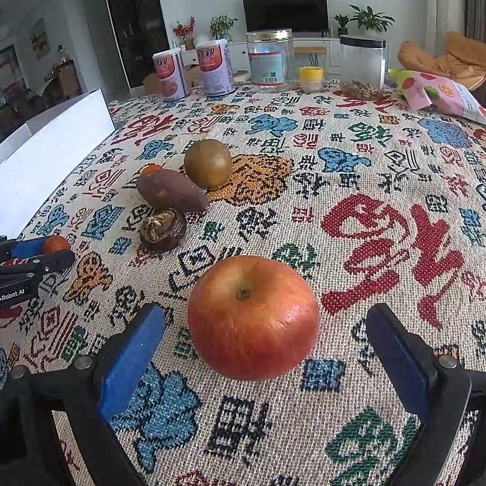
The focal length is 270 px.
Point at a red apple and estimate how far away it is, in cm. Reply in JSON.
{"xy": [254, 316], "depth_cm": 10.7}
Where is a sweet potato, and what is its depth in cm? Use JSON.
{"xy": [171, 191], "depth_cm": 22.2}
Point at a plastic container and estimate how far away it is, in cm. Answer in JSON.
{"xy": [363, 61], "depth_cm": 37.0}
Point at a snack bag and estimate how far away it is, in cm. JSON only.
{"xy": [445, 97], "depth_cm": 33.4}
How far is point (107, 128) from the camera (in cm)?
43.3
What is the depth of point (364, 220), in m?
0.213
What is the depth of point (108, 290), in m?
0.187
